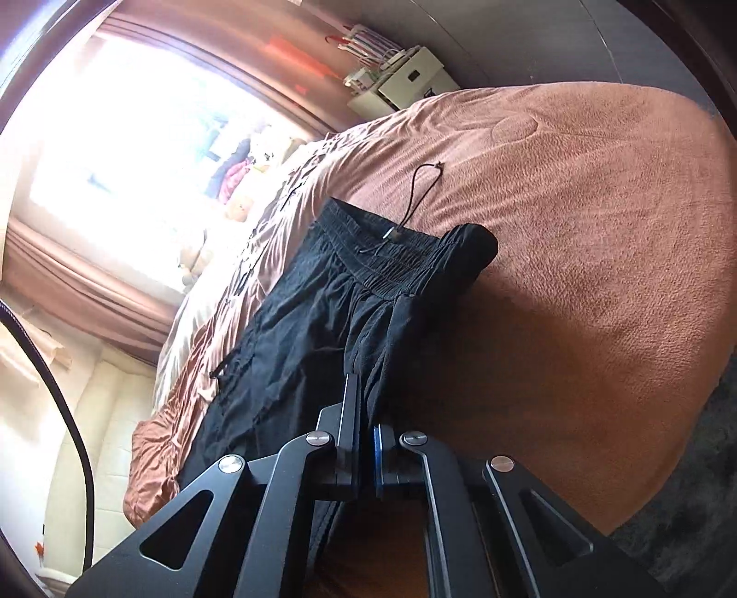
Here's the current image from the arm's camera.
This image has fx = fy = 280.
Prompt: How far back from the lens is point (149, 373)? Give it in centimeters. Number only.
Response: 158.6

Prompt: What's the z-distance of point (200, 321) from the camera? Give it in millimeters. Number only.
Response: 1040

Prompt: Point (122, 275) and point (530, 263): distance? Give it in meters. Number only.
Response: 2.073

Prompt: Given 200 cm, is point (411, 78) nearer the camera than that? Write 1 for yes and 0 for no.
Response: 1

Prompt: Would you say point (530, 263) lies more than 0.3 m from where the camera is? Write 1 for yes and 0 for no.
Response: 0

